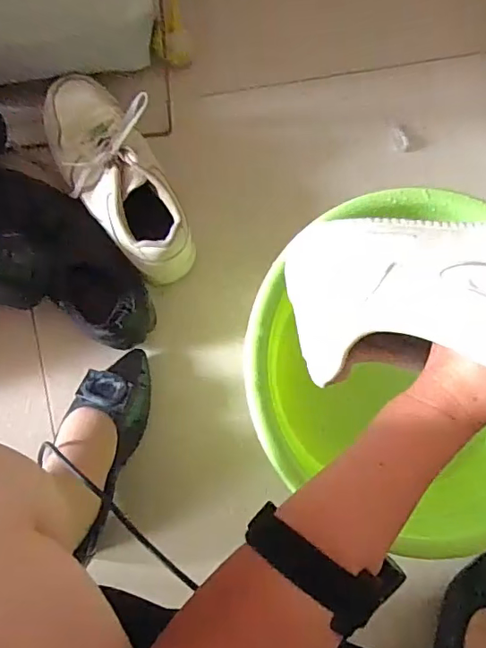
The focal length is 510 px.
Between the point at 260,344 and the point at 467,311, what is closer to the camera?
the point at 467,311

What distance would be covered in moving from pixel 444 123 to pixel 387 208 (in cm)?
29.7

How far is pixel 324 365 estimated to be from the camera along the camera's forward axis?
31.2 centimetres

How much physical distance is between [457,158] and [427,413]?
522mm

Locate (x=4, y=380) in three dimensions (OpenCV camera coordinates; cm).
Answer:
(-28.6, 6.9, 61.4)

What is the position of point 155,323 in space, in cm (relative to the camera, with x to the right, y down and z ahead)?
(-10.4, 0.0, 60.7)

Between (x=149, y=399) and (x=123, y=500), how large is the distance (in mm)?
115

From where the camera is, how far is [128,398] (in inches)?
22.34

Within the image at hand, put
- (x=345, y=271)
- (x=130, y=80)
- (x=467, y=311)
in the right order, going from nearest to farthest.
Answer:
(x=467, y=311)
(x=345, y=271)
(x=130, y=80)

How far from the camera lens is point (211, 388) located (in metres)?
0.625

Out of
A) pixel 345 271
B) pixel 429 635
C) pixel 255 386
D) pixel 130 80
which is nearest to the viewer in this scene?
pixel 345 271

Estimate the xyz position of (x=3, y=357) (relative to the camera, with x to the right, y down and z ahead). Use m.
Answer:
(-0.286, 0.040, 0.608)

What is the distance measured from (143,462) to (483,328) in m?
0.429

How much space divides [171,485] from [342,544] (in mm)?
356

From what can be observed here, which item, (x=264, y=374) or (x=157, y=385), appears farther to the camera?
(x=157, y=385)

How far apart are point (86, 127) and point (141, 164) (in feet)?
0.340

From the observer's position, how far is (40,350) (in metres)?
0.614

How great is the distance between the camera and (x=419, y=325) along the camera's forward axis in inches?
10.97

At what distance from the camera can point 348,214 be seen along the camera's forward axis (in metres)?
0.519

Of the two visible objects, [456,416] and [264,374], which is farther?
[264,374]

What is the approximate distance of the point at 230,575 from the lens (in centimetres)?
28.0

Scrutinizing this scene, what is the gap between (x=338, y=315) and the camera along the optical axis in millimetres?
303

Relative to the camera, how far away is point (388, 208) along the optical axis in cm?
52.2
